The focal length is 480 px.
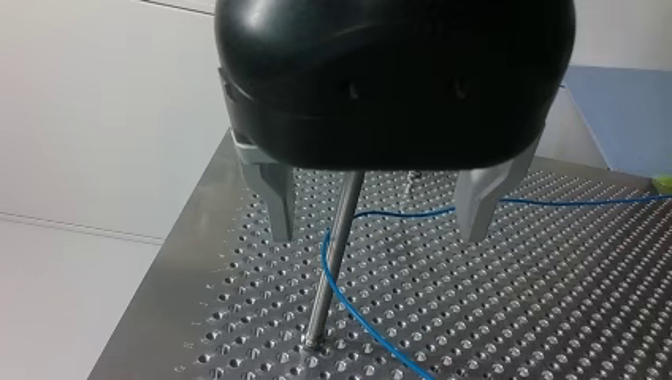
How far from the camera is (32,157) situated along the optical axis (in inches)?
51.38

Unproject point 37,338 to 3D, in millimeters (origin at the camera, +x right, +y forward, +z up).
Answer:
(-695, 1102, -304)

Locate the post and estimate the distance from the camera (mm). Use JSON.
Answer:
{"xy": [338, 238], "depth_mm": 298}

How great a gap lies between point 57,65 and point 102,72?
10.8cm

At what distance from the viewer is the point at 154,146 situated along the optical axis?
1.28 meters

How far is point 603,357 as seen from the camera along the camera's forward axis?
1.310 feet

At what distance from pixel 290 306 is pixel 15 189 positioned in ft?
4.33

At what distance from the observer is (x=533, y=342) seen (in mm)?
396

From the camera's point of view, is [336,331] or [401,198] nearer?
[336,331]

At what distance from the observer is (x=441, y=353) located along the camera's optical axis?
0.36 metres

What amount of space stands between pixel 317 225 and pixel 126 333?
210 mm

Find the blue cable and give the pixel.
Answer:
(365, 325)

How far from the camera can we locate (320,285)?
321 millimetres

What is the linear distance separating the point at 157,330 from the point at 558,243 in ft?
1.44

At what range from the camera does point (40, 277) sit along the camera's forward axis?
1.25 meters

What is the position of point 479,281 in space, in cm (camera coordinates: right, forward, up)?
(13.0, 45.6, -7.2)

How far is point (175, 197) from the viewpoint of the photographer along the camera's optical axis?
1362 mm

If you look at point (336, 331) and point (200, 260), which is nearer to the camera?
point (336, 331)
